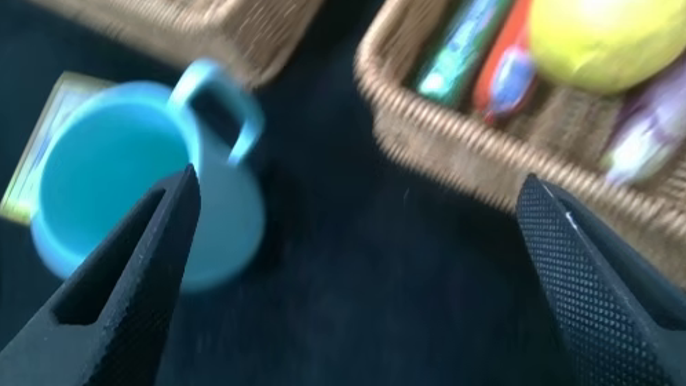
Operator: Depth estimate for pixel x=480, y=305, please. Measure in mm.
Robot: 224 mm
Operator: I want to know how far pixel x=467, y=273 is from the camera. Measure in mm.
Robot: 230 mm
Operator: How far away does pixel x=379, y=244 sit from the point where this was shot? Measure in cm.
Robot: 24.3 cm
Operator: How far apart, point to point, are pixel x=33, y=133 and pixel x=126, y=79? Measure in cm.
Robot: 6.9 cm
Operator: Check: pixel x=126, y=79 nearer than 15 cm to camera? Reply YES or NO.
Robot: NO
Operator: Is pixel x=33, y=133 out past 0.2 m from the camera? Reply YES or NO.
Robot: YES
